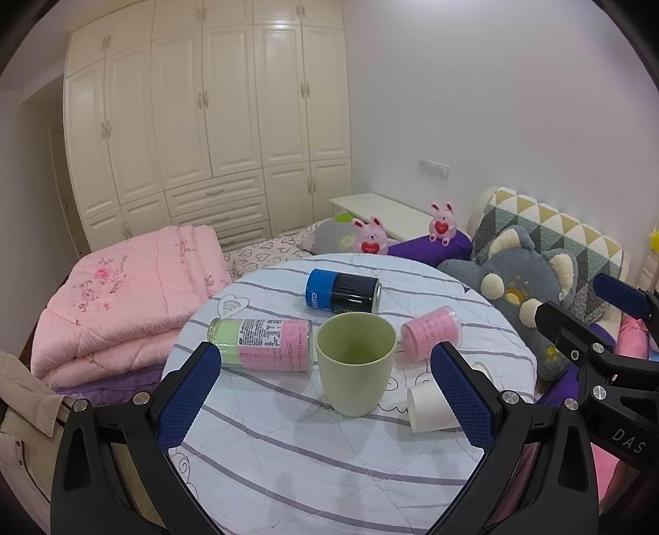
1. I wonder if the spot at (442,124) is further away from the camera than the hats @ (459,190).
I can't tell, because I don't see any hats.
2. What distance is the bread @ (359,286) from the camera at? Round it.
I don't see the bread anywhere in the frame.
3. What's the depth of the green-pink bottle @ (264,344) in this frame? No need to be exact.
The depth of the green-pink bottle @ (264,344) is 285 millimetres.
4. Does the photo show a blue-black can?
yes
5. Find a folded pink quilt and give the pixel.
(124,296)
